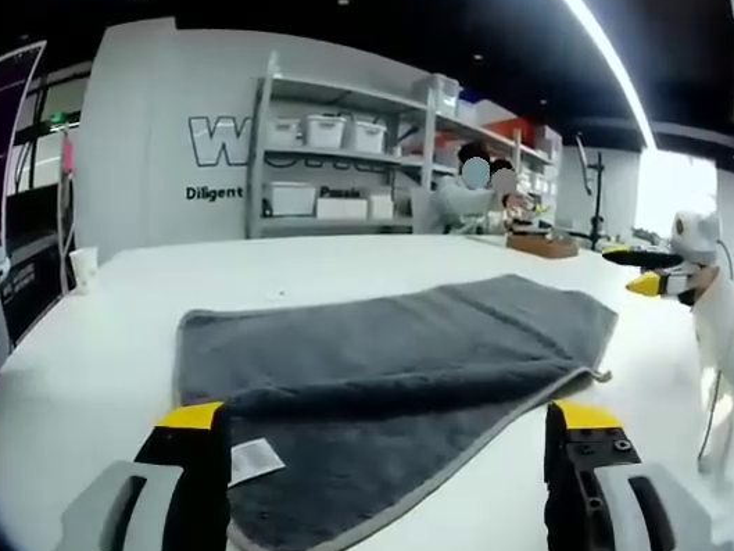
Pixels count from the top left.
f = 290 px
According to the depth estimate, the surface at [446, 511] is 0.13 m from the camera.
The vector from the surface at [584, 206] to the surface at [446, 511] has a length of 6.42 m.
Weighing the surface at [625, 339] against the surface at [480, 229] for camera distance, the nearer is the surface at [625, 339].
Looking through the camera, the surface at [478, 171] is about 1.69 m away.
